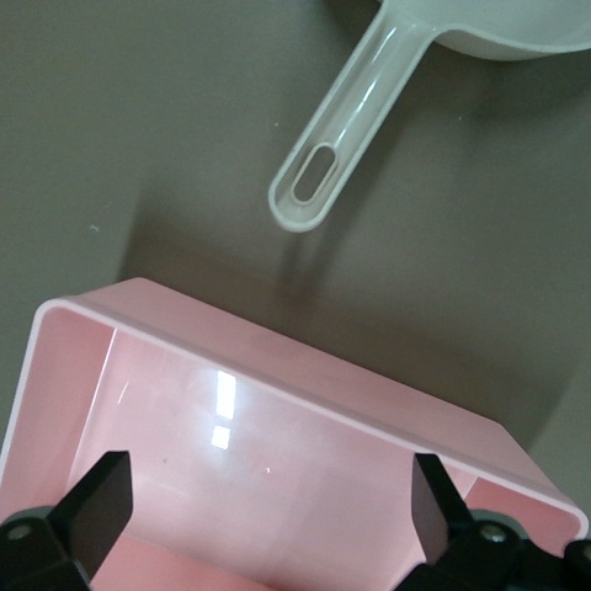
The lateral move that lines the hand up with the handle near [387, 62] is 5 cm right.
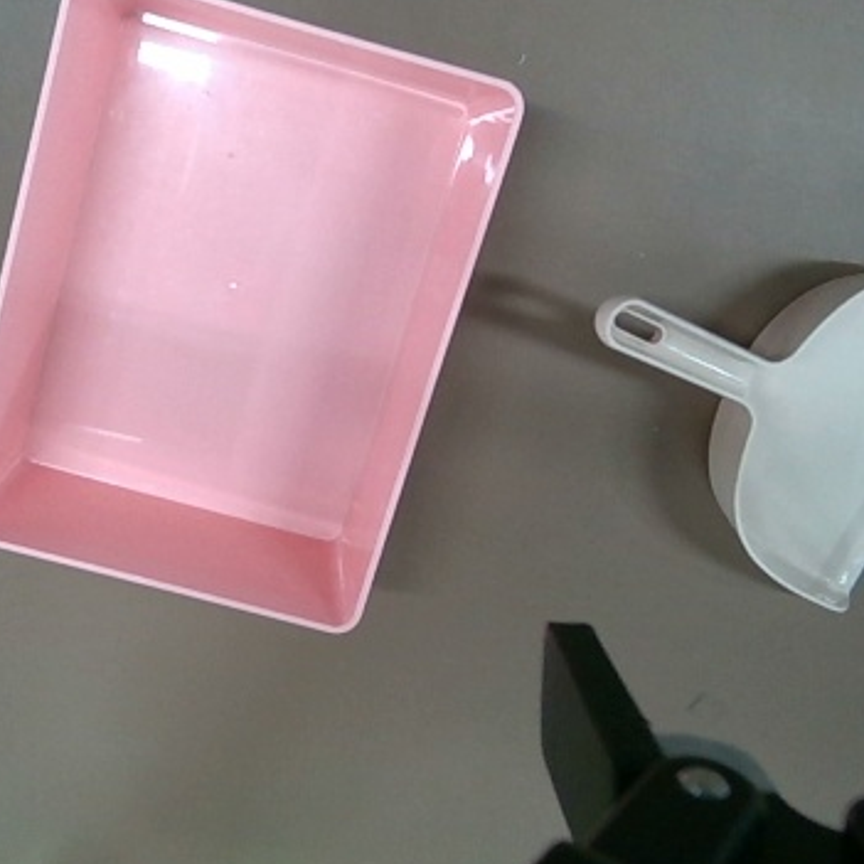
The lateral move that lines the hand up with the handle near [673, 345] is 21 cm right.
